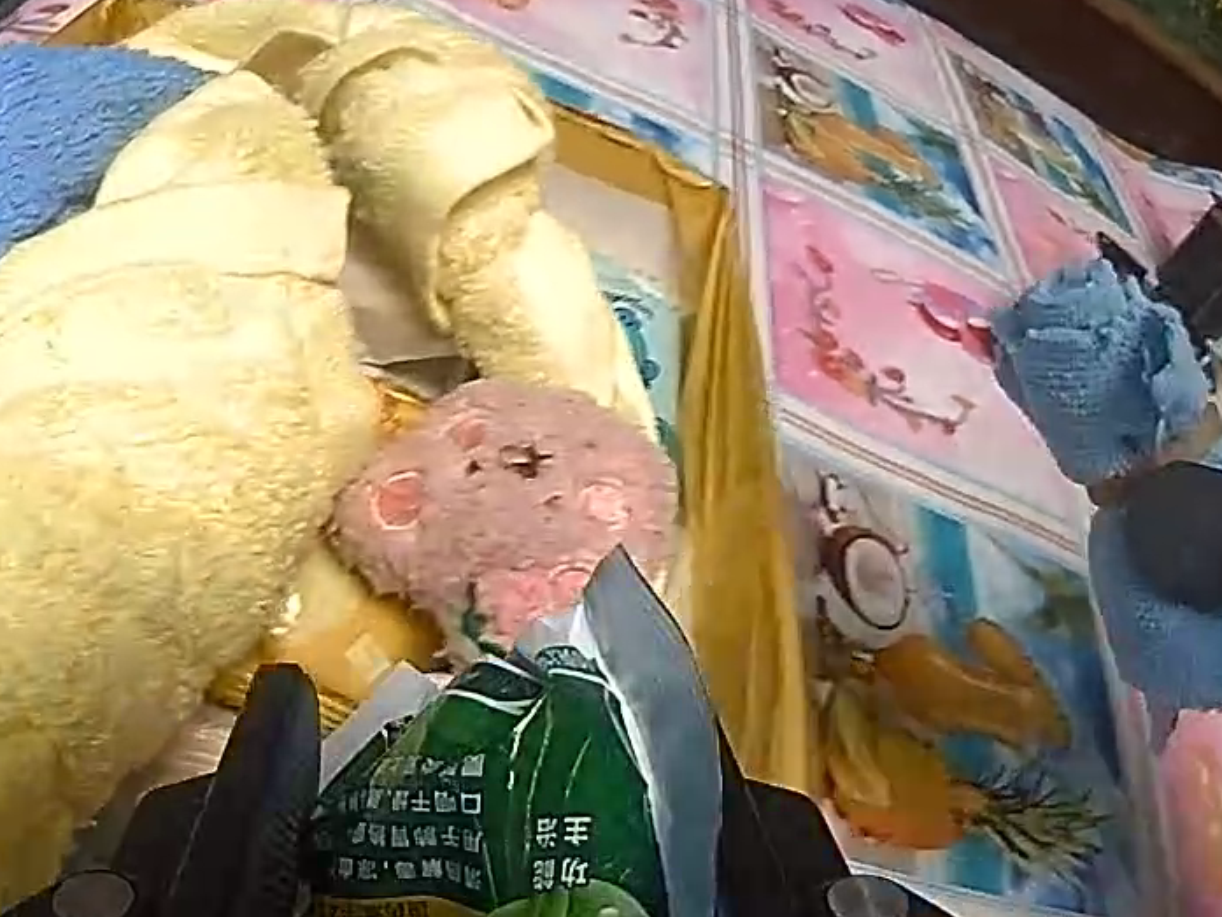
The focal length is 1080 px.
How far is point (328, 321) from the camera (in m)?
0.171
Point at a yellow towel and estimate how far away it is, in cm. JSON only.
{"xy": [139, 425], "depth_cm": 14.4}
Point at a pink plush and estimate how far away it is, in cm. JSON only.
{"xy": [481, 511], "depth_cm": 17.0}
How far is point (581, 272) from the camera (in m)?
0.225
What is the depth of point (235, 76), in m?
0.205
